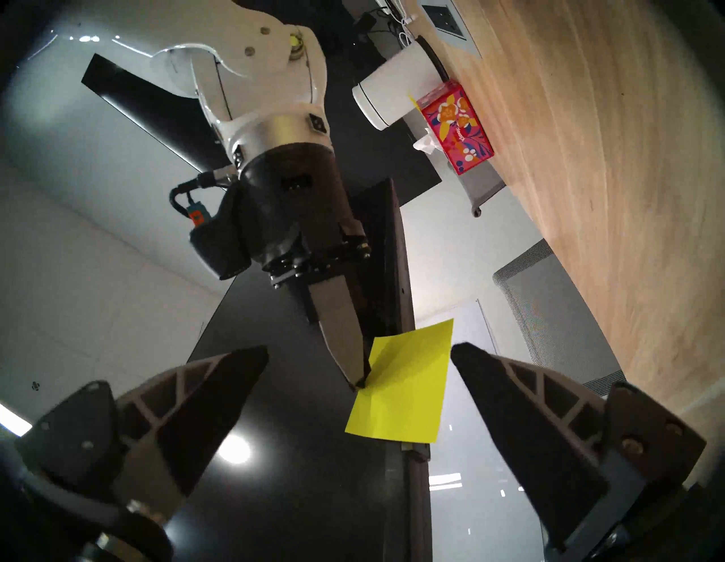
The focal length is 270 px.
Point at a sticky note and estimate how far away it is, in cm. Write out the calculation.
Location: (405, 388)
Opposite edges: (389, 440), (420, 328)
Size in pixels = √((420 - 389)² + (440 - 328)²) = 116 px
Real size ≈ 7.5 cm
Depth = focal length × real size / size in pixels = 270 × 7.5 / 116 = 17.5 cm
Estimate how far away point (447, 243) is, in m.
2.059
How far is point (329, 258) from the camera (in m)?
0.178
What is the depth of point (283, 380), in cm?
24.8
